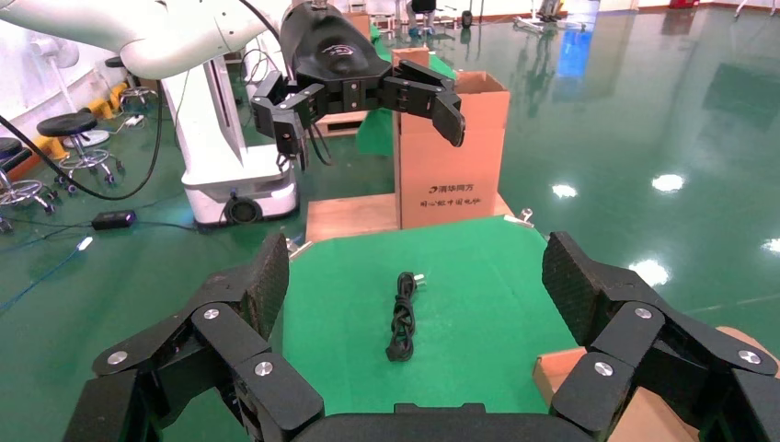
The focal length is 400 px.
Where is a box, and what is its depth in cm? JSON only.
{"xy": [445, 174], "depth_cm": 161.0}
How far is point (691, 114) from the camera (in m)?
2.990
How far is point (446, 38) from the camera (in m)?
5.103
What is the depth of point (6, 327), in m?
1.676
